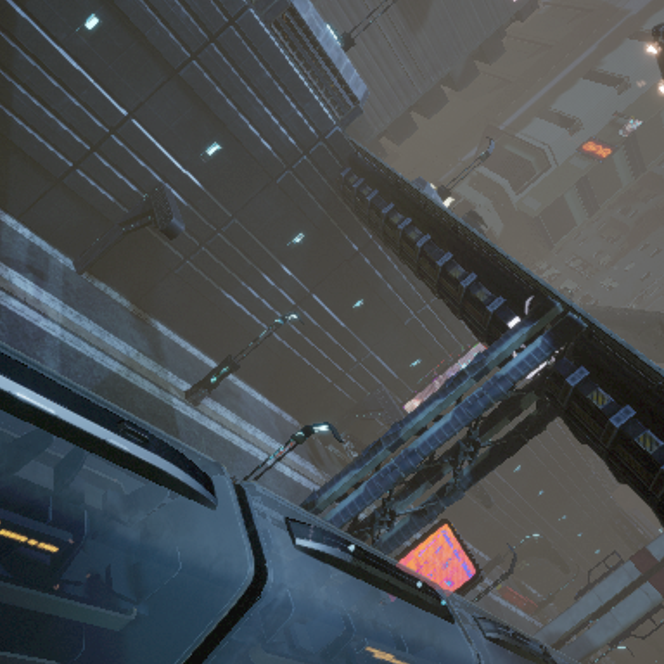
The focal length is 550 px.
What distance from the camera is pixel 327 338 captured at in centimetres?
2984

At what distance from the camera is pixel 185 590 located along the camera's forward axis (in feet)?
29.1

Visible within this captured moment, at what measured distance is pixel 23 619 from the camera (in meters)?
8.89

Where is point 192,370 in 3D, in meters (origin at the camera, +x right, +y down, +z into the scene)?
(-6.26, 1.60, 24.89)

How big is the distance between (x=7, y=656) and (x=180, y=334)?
20.0 meters

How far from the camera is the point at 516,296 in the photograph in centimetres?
1548

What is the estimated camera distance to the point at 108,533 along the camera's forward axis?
28.7ft

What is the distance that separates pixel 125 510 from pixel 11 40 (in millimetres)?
16368

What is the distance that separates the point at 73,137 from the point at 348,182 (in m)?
11.1

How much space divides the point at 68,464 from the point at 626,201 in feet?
249

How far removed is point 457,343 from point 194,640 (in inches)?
1091

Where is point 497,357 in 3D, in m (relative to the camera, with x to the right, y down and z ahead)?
(4.35, 0.57, 15.07)

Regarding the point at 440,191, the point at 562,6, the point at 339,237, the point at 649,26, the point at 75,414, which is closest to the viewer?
the point at 75,414

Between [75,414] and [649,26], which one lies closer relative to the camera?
[75,414]

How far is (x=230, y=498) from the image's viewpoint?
9306 millimetres

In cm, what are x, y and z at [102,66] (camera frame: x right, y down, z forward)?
(-816, -945, 1831)

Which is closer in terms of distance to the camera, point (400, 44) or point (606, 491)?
point (400, 44)

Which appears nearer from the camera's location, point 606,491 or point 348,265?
point 348,265

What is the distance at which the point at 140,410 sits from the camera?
62.0 feet

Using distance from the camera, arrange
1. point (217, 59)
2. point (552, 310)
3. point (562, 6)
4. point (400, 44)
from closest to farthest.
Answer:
1. point (552, 310)
2. point (217, 59)
3. point (400, 44)
4. point (562, 6)

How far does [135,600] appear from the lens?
7837 millimetres

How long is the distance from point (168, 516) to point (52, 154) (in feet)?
50.4

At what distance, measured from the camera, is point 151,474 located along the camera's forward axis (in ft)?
24.2
